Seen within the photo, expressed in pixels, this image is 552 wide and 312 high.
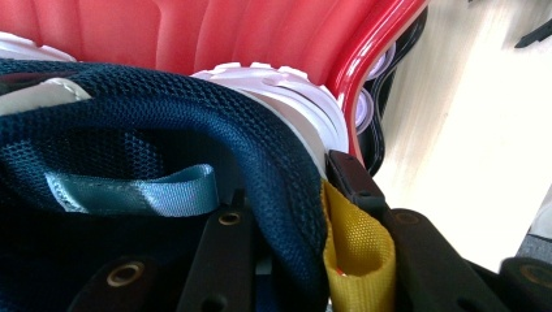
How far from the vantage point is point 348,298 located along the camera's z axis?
57mm

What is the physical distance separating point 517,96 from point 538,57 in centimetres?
5.0

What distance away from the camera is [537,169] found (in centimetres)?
38.6

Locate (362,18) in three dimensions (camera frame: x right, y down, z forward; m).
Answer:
(0.044, -0.070, 0.143)

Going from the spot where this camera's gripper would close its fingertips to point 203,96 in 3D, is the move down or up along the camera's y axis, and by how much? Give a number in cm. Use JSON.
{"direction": "up", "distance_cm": 2.3}

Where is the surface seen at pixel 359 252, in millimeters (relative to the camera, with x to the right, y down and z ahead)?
(20, 23, 68)

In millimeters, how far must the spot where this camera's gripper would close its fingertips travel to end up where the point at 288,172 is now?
42

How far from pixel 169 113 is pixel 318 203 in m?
0.045

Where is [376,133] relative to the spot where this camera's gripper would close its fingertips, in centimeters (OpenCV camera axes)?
(11.3, -3.5, 23.0)

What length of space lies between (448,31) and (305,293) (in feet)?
1.454

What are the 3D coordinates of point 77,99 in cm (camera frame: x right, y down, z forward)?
(-4.8, -1.4, 6.8)

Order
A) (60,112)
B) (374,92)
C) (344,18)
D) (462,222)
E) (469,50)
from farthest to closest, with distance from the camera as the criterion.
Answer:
1. (462,222)
2. (469,50)
3. (374,92)
4. (344,18)
5. (60,112)

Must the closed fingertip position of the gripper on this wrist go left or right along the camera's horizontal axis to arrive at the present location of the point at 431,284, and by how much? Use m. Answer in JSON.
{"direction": "right", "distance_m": 0.019}

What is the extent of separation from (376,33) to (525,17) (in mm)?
359

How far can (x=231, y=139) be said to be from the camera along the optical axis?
7.4cm

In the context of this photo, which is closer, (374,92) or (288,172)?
(288,172)

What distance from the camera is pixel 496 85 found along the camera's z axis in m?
0.381

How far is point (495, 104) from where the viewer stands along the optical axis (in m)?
0.386

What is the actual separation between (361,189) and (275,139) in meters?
0.030

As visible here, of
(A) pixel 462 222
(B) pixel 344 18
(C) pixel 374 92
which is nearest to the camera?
(B) pixel 344 18

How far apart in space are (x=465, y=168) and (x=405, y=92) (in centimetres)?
14.3

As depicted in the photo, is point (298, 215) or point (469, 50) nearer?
point (298, 215)

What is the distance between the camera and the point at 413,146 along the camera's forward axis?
436mm

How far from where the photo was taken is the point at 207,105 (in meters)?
0.073

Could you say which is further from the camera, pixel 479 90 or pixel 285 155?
pixel 479 90

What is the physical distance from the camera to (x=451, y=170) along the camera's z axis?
42.5cm

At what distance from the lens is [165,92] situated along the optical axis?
0.071 meters
